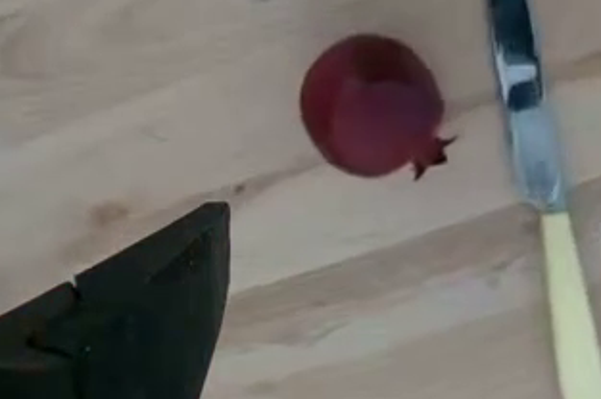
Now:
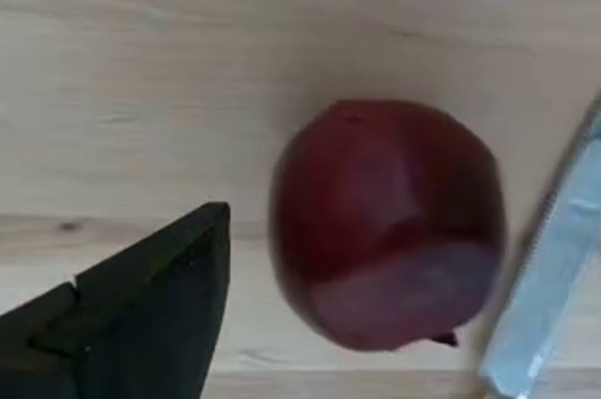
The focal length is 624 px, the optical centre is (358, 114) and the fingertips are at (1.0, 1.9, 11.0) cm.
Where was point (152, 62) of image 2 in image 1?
[239, 79]
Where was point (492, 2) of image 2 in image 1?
out of view
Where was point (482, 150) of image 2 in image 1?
[399, 44]
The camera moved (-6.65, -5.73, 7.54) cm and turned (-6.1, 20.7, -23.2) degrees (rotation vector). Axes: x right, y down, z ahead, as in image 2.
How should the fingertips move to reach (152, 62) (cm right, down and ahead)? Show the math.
Match in image 1: (239, 79)
Lens distortion: small
Without the rotation = (239, 79) rotated by (6.1, -20.7, 23.2) degrees = (22, -99)
Disparity in y = -99 − 62 = -161 px
Pixels from centre = -99 − 114 = -213 px
Depth = (focal length × move down − pixels from centre × move ahead) / disparity = (624 × (-5.73) − (-213) × 7.54) / (-161) = (-3575.52 − (-1606.02)) / (-161) = -1969.5 / (-161) = 12.2 cm
Right of the camera = (x − centre x) × depth / focal length = (152 − 358) × 12.2 / 624 = -4.0 cm
Down from the camera = (y − centre y) × depth / focal length = (62 − 114) × 12.2 / 624 = -1.0 cm
From the fingertips = (right, down, depth) − fingertips = (-4.0, -1.0, 12.2) − (1.0, 1.9, 11.0) = (-5.0, -2.9, 1.2) cm
Is that point where the fingertips would close? no
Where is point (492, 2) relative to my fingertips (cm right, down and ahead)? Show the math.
Match in image 1: out of view, so can't triangulate
Depth ≈ 12.6 cm
Right of the camera = (x − centre x) × depth / focal length = (492 − 358) × 12.6 / 624 = 2.7 cm
Down from the camera = (y − centre y) × depth / focal length = (2 − 114) × 12.6 / 624 = -2.3 cm
From the fingertips = (right, down, depth) − fingertips = (2.7, -2.3, 12.6) − (1.0, 1.9, 11.0) = (1.7, -4.2, 1.6) cm
Is that point where the fingertips would close? no
